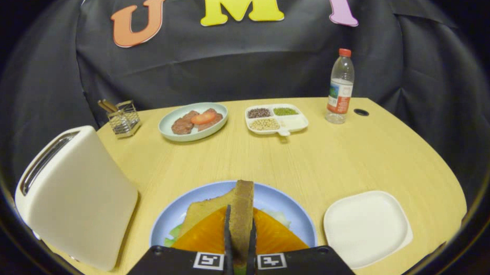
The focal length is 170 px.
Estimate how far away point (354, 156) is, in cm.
30.5
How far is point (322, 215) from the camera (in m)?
0.201
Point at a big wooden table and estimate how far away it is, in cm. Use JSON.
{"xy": [325, 159], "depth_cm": 31.1}
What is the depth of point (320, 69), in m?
0.669
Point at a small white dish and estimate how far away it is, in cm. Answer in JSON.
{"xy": [296, 124], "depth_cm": 41.9}
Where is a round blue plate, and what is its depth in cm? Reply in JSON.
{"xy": [283, 203], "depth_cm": 20.7}
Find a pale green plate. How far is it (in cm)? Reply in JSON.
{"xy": [169, 135], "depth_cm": 39.2}
